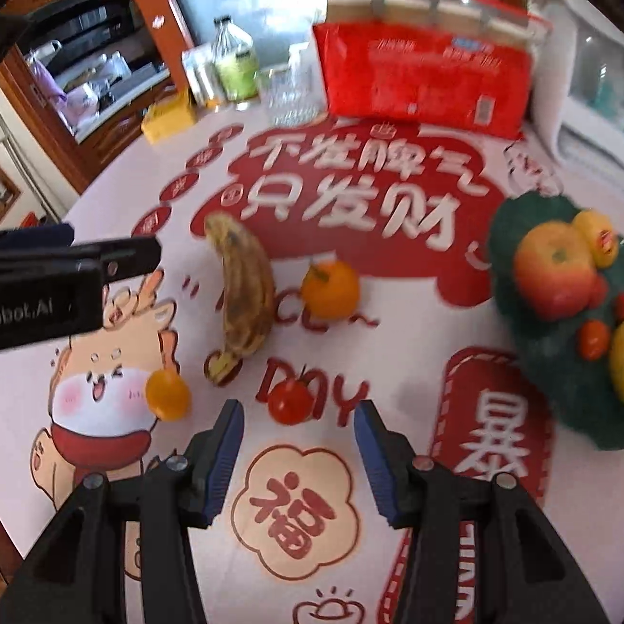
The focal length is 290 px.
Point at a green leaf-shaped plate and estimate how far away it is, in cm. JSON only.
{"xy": [533, 211], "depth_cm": 18.7}
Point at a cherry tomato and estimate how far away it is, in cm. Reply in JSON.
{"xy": [289, 401], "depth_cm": 16.3}
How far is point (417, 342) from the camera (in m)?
0.185
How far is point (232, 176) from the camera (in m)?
0.307
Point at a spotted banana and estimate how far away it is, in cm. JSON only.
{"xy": [245, 288], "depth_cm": 18.9}
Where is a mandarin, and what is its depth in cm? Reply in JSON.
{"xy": [330, 289], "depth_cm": 17.8}
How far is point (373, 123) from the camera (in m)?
0.316
